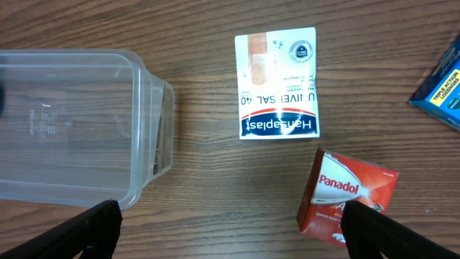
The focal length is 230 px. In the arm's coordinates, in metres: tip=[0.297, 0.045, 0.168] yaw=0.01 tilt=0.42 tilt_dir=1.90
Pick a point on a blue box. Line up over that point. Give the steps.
Blue box: at (436, 96)
Spot straight below the gripper: (250, 154)
Gap right in the picture ≈ 0.171 m
Gap up in the picture ≈ 0.061 m
Picture right, in the arm's axes = (cos(yaw), sin(yaw)) = (cos(0.01), sin(0.01)) = (1.000, 0.010)
Picture up, in the arm's axes = (-sin(yaw), cos(yaw)) = (-0.010, 1.000)
Move = gap right * picture right + gap up * picture up = 0.171 * (1.000, 0.010) + 0.061 * (-0.010, 1.000) = (0.170, 0.063) m
Target = tip + move = (0.297, 0.045) + (0.170, 0.063) = (0.467, 0.108) m
Distance to move = sqrt(0.170^2 + 0.063^2) = 0.181 m
Lined up already (within 0.02 m)? 0.181 >= 0.02, so no
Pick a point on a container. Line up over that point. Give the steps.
Container: at (87, 103)
Spot straight below the gripper: (250, 154)
Gap right in the picture ≈ -0.216 m
Gap up in the picture ≈ 0.060 m
Picture right, in the arm's axes = (cos(yaw), sin(yaw)) = (cos(0.01), sin(0.01)) = (1.000, 0.010)
Picture up, in the arm's axes = (-sin(yaw), cos(yaw)) = (-0.010, 1.000)
Move = gap right * picture right + gap up * picture up = -0.216 * (1.000, 0.010) + 0.060 * (-0.010, 1.000) = (-0.217, 0.058) m
Target = tip + move = (0.297, 0.045) + (-0.217, 0.058) = (0.080, 0.103) m
Distance to move = sqrt((-0.217)^2 + 0.058^2) = 0.225 m
Lined up already (within 0.02 m)? 0.225 >= 0.02, so no
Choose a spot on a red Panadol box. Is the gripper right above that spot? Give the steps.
Red Panadol box: at (347, 179)
Spot straight below the gripper: (250, 154)
Gap right in the picture ≈ 0.097 m
Gap up in the picture ≈ -0.019 m
Picture right, in the arm's axes = (cos(yaw), sin(yaw)) = (cos(0.01), sin(0.01)) = (1.000, 0.010)
Picture up, in the arm's axes = (-sin(yaw), cos(yaw)) = (-0.010, 1.000)
Move = gap right * picture right + gap up * picture up = 0.097 * (1.000, 0.010) + (-0.019) * (-0.010, 1.000) = (0.097, -0.018) m
Target = tip + move = (0.297, 0.045) + (0.097, -0.018) = (0.394, 0.027) m
Distance to move = sqrt(0.097^2 + (-0.018)^2) = 0.099 m
Lined up (within 0.02 m)? 0.099 >= 0.02, so no
